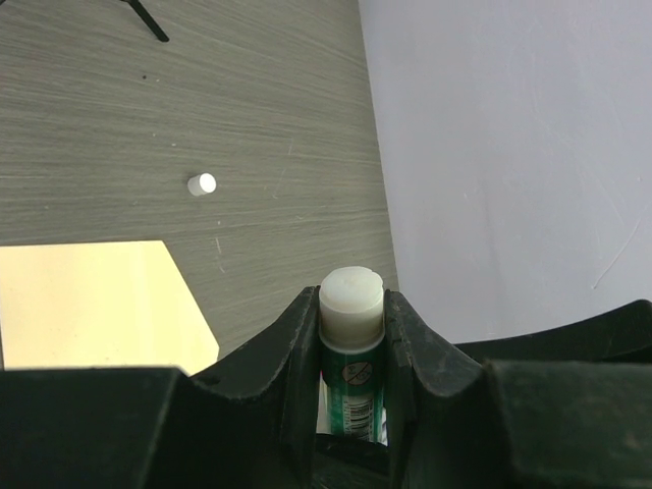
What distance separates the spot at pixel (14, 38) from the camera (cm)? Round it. 35 centimeters
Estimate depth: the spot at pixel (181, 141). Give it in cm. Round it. 46 centimeters
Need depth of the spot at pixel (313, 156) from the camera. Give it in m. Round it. 0.63 meters
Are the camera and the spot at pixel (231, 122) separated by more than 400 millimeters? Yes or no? Yes
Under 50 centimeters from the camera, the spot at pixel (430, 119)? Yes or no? No
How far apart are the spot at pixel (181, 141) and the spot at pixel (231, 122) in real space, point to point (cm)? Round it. 8 centimeters
